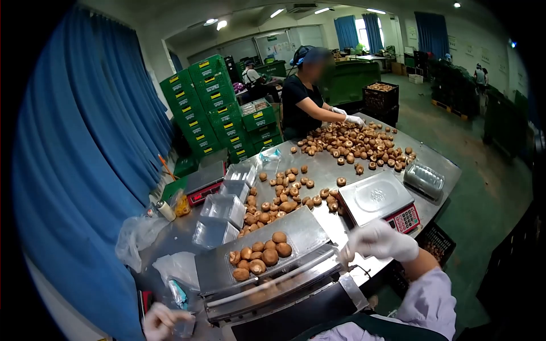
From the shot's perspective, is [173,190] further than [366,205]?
Yes

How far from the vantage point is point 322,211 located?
0.817 m

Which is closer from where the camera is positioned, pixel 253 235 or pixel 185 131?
pixel 253 235

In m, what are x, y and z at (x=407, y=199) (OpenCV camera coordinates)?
(0.548, 0.106, 0.592)

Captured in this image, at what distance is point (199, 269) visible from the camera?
0.530 meters

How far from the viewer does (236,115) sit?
6.300ft

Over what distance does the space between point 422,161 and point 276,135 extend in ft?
5.596

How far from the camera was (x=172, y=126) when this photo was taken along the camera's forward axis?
247.5cm

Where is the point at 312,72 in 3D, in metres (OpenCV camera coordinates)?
(0.244, -0.757, 1.118)

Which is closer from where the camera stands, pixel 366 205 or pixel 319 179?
pixel 366 205

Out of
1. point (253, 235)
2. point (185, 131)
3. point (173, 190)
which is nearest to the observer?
point (253, 235)

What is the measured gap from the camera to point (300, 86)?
1.097 metres

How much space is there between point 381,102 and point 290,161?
1462mm

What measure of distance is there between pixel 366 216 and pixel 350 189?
15.8 cm

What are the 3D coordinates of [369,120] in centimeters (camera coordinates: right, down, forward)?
(78.6, -46.9, 132.4)

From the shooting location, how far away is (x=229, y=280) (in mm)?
494

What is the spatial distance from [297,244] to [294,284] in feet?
0.458

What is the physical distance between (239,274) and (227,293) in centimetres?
9.0

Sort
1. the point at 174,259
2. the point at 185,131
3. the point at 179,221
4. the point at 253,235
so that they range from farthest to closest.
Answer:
the point at 185,131, the point at 179,221, the point at 174,259, the point at 253,235

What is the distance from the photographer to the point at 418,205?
0.641m

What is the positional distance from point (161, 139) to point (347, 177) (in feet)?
7.571

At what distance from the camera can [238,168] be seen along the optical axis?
3.509 ft

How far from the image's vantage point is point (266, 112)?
1.969m
